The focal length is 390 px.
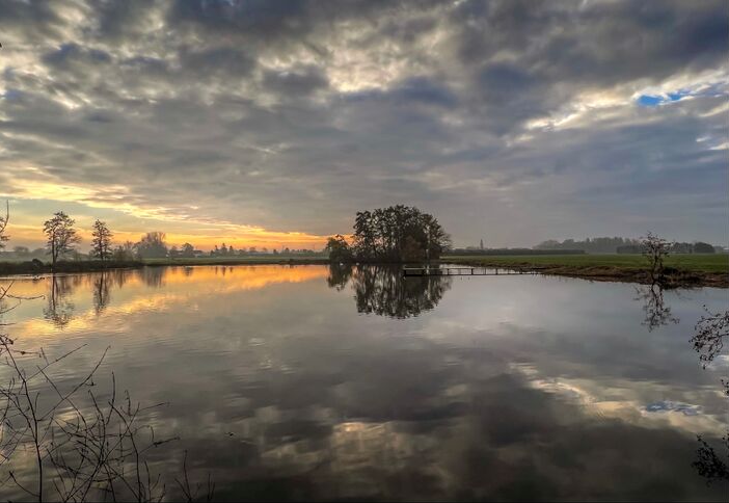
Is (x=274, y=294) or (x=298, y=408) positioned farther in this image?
(x=274, y=294)

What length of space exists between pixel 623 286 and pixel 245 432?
58649 millimetres

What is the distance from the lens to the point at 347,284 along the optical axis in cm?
6742

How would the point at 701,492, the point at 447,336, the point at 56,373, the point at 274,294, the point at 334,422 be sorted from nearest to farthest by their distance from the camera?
the point at 701,492 → the point at 334,422 → the point at 56,373 → the point at 447,336 → the point at 274,294

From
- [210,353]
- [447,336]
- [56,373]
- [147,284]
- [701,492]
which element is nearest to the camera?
[701,492]

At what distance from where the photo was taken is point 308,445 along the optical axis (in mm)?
10350

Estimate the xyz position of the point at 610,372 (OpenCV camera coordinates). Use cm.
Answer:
(1056, 524, 1675)

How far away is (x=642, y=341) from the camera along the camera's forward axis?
74.6 feet

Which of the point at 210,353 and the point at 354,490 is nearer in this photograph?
the point at 354,490

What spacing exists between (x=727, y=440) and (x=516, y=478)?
665 cm

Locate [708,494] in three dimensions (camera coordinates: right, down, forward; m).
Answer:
(7.09, 5.01, 8.01)

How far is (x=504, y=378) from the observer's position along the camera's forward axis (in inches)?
629

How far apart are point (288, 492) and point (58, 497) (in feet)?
15.8

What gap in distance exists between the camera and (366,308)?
124 ft

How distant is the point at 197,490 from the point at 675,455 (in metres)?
11.3

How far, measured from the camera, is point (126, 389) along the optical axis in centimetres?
1514

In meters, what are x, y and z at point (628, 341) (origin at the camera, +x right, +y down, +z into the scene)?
(15.44, 5.29, 22.75)

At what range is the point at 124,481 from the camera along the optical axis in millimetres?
8749

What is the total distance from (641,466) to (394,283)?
56.7 metres

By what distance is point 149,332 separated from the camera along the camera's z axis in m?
26.2

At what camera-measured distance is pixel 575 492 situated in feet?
26.8

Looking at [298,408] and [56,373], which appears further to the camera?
[56,373]

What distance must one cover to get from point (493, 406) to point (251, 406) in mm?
8100
